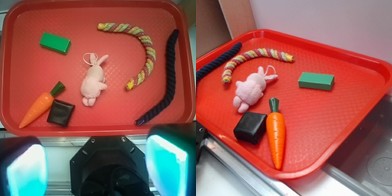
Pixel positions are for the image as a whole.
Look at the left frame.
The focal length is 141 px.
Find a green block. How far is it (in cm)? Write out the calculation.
Location: (55, 43)
Edge pixels: (41, 37), (69, 47)
Size in pixels = sqrt((69 - 41)^2 + (47 - 37)^2) = 30 px
Actual size: about 6.3 cm
Distance = focal length * actual size / size in pixels = 141 * 6.3 / 30 = 29.6 cm
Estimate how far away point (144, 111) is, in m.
0.285
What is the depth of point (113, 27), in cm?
28.8
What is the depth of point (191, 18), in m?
0.277
